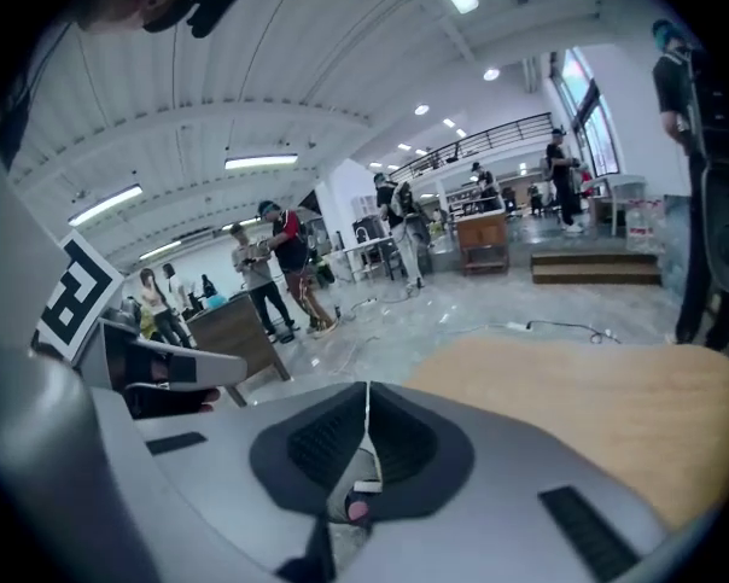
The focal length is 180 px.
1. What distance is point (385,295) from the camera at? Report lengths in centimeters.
255
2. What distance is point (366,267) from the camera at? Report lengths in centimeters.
378
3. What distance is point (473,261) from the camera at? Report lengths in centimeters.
233
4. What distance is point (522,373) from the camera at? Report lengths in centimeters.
31
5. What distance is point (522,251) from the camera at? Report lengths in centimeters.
187
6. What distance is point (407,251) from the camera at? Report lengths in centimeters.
233
